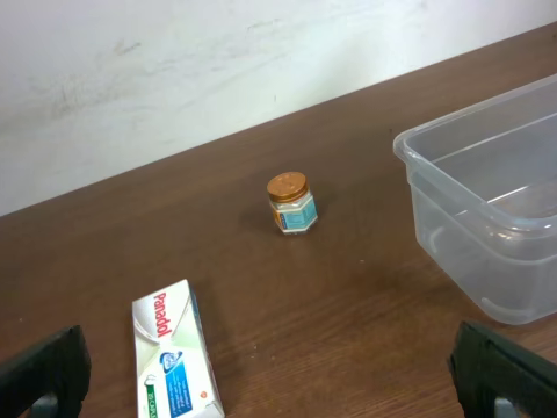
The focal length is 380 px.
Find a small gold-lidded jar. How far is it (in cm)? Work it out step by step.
Location: (291, 199)
Endpoints: (283, 173), (301, 232)
Span in pixels = sqrt((301 - 283)**2 + (232 - 173)**2) = 62 px
Real span ~ 6.2 cm
Distance from the camera = focal length * real span / span in pixels = 380 * 6.2 / 62 = 38.0 cm
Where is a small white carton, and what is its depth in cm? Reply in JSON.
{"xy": [175, 383], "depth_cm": 24.8}
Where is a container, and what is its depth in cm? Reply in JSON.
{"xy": [526, 164], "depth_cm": 32.9}
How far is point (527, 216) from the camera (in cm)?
32.0
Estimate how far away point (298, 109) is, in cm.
63.3
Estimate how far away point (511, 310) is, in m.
0.245
